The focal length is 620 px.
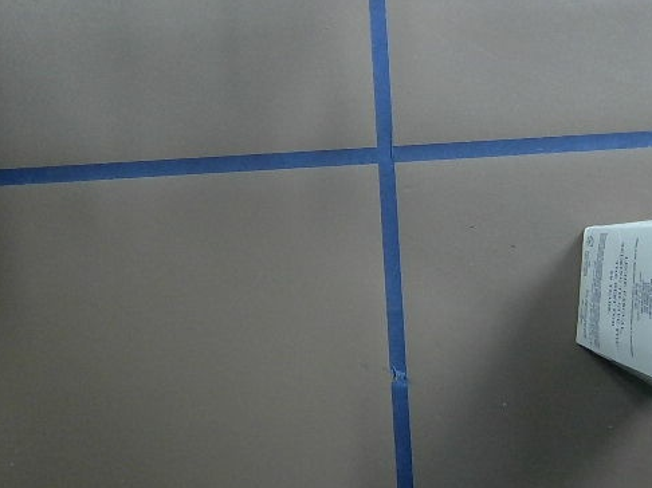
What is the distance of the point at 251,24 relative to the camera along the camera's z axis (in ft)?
1.230

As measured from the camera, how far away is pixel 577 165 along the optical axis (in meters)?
0.366

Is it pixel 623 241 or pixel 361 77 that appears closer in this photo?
pixel 623 241

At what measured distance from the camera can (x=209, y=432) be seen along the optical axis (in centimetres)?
38.3

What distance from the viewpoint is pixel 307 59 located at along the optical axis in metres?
0.374

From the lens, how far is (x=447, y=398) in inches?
14.73

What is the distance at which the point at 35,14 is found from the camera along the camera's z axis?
0.383 m

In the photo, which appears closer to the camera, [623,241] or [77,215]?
[623,241]

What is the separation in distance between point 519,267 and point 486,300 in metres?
0.028

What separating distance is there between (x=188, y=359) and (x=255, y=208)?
100 millimetres

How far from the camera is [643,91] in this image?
14.26 inches

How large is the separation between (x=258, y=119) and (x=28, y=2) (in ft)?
0.514

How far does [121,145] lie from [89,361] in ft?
0.432

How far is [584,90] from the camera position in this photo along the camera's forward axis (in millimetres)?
364

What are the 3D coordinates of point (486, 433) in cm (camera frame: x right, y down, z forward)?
(9.6, 11.4, 37.3)

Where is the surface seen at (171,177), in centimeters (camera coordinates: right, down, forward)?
(-9.3, -4.0, 38.0)

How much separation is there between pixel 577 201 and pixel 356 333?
0.155m

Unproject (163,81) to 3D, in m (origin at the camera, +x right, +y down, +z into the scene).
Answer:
(-0.098, -0.098, 0.379)

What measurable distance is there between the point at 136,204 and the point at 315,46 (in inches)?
5.68

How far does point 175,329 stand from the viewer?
383mm
